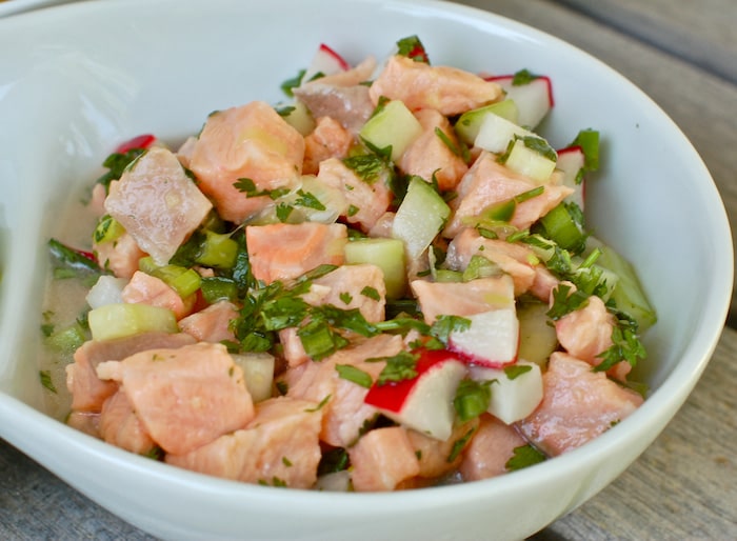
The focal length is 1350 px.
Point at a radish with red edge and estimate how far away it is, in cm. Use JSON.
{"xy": [422, 395], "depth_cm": 25.6}
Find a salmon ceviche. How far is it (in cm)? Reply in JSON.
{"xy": [352, 284], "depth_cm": 27.7}
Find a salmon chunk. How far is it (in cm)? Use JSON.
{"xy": [183, 394], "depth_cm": 25.5}
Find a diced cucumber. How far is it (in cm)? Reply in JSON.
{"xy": [130, 320], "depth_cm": 28.0}
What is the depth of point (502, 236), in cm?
29.5
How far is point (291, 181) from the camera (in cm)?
30.3
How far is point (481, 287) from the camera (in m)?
0.275
